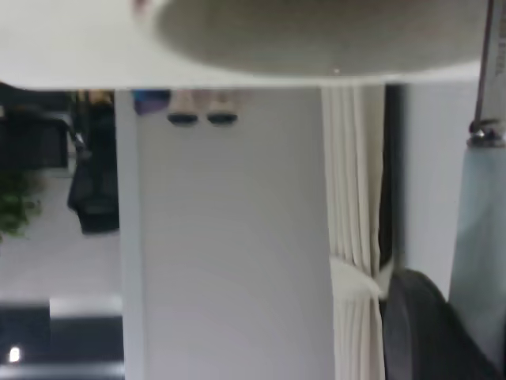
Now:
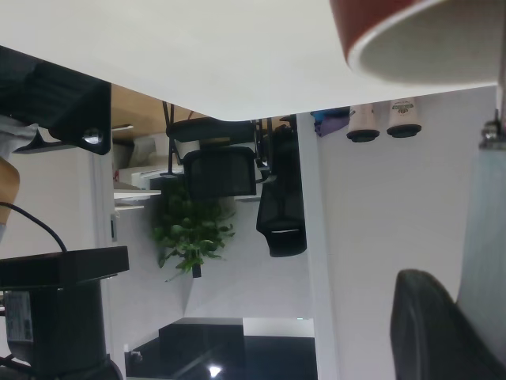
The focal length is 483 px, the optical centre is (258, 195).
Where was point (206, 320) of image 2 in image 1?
[3, 305]
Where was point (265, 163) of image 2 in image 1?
[79, 137]
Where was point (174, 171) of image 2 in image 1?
out of view
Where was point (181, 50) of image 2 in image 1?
out of view
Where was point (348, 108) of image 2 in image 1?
[169, 90]
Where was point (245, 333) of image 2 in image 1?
[51, 316]
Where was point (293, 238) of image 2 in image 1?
[107, 215]
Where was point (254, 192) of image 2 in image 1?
[65, 166]
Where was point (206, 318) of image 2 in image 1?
[3, 303]
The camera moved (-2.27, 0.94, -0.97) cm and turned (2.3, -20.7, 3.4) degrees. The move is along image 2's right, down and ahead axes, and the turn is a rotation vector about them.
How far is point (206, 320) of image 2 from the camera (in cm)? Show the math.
In image 1: (3, 305)
Lens distortion: small
Corrected for the turn = (3, 305) rotated by (-2.3, 20.7, -3.4) degrees = (203, 321)
Disparity in x = 203 − 206 = -3 px, too small to triangulate
Estimated depth ≈ 628.0 cm
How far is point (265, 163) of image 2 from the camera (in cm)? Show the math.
In image 1: (79, 137)
Lens distortion: small
Corrected for the turn = (79, 137) rotated by (-2.3, 20.7, -3.4) degrees = (259, 165)
Disparity in x = 259 − 265 = -6 px, too small to triangulate
Estimated depth ≈ 281.3 cm
